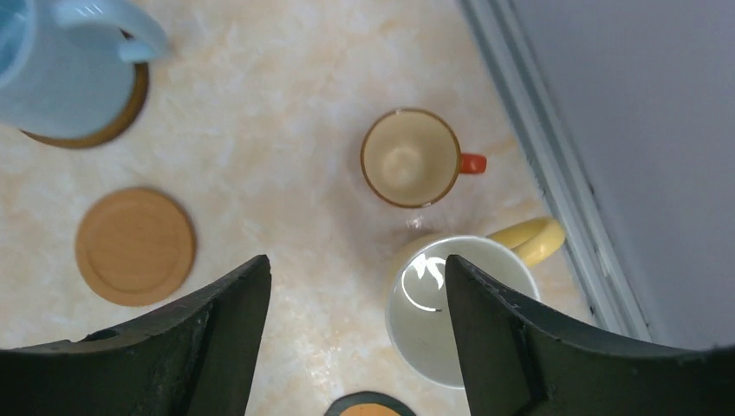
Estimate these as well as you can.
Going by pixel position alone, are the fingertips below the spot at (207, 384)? no
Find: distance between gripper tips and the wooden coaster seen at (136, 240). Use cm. 22.3
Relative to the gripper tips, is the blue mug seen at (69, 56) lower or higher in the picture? higher
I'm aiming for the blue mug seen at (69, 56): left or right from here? left
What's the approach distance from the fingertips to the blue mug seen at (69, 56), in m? 0.135
